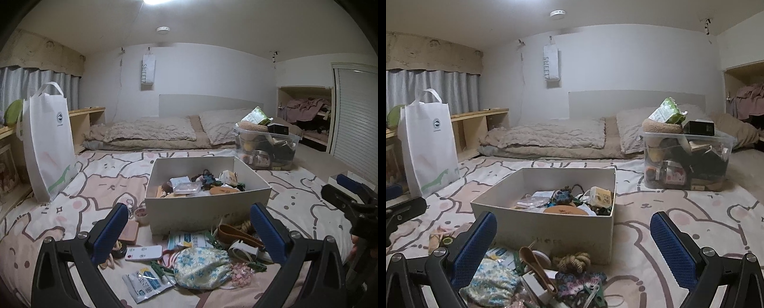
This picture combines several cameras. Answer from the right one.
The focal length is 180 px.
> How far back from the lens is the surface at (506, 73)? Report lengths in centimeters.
Around 145.1 cm.
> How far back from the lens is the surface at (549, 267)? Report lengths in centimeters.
Around 28.2 cm.
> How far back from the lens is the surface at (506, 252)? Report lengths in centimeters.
Around 31.4 cm.
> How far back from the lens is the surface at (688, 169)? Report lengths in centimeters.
Around 54.2 cm.
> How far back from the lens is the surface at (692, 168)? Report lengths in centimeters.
Around 53.5 cm.
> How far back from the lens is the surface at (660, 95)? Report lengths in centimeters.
Around 126.9 cm.
